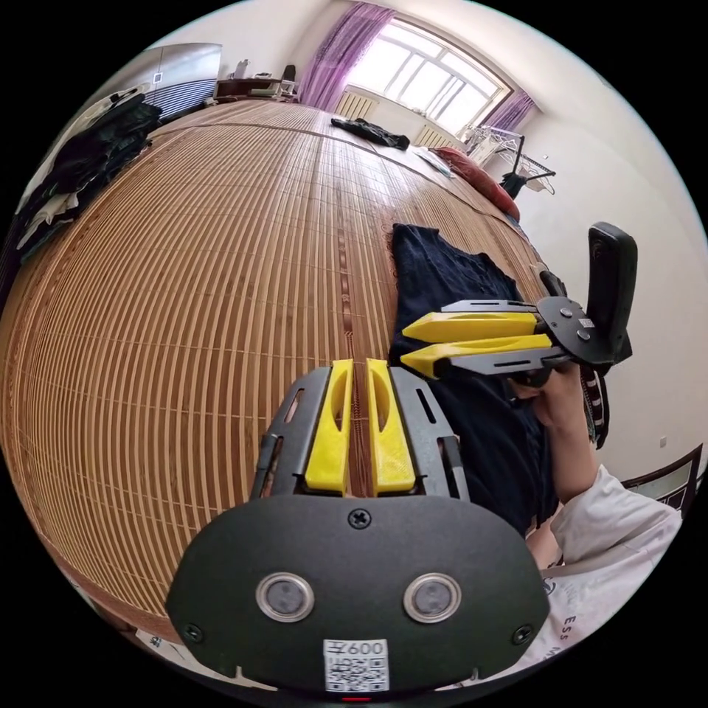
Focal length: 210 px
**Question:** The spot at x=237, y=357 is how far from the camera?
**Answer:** 212 mm

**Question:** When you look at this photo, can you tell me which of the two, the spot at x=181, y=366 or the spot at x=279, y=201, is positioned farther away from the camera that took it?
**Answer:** the spot at x=279, y=201

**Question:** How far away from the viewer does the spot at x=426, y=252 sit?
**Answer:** 411 mm

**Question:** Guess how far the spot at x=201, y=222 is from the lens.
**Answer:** 238 mm

